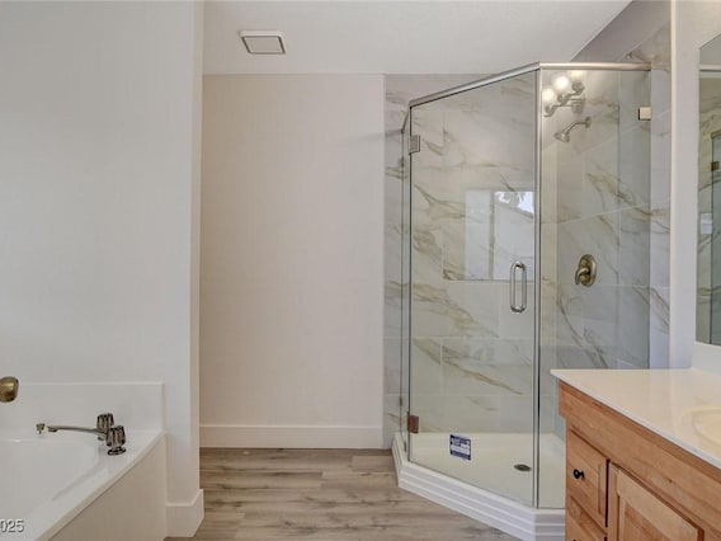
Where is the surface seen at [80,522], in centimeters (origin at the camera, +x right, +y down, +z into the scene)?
(-85, 76, 136)

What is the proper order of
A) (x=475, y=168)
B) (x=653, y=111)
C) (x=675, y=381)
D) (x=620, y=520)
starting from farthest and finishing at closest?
(x=475, y=168) > (x=653, y=111) > (x=675, y=381) > (x=620, y=520)

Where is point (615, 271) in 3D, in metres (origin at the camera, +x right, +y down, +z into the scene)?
(1.22, 0.00, 2.17)

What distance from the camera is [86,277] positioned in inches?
77.9

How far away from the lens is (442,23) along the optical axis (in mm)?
2327

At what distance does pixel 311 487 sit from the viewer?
241 centimetres

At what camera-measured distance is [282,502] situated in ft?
7.43

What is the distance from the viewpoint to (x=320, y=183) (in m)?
2.91

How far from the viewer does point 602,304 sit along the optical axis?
2.27 metres

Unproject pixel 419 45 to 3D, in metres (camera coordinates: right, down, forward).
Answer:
(0.33, -1.27, 2.54)

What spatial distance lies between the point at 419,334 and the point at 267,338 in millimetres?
979

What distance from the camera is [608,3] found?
7.03 feet

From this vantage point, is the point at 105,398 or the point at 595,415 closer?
the point at 595,415

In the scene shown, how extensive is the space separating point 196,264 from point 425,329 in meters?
1.43

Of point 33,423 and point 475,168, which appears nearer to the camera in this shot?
point 33,423

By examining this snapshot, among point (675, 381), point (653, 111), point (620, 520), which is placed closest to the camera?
point (620, 520)

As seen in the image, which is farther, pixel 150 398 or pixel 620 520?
pixel 150 398

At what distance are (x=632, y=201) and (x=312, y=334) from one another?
6.28ft

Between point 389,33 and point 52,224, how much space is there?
1.90 m

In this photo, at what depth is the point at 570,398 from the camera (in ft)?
4.69

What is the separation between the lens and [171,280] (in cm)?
197

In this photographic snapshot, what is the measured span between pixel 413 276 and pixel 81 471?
1910mm

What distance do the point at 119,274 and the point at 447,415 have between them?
1.97 m
